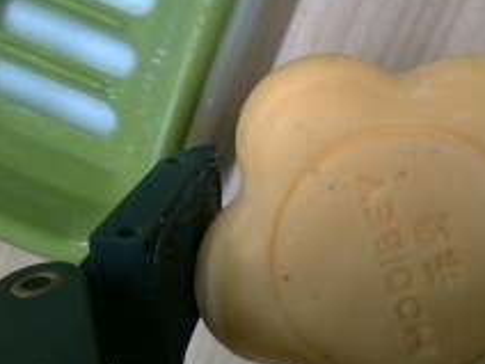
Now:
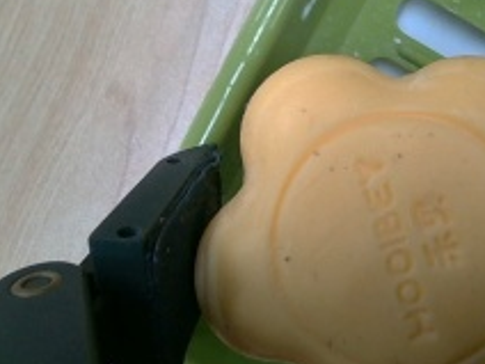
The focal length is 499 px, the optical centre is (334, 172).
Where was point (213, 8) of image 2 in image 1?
out of view
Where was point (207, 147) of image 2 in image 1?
on the gripper
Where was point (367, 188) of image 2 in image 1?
moved
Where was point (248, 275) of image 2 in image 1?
moved
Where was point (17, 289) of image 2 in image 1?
on the gripper
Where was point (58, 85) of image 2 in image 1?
out of view
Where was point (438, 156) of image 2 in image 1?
moved
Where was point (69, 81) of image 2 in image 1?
out of view
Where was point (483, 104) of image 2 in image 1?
moved
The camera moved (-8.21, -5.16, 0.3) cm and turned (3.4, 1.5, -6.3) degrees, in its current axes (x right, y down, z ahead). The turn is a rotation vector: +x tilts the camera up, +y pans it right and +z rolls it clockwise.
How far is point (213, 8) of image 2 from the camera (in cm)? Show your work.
Same point in image 1: out of view, so can't triangulate
Depth ≈ 13.4 cm
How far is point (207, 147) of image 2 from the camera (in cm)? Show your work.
Same point in image 1: it moves with the camera, so can't triangulate
Depth ≈ 9.3 cm
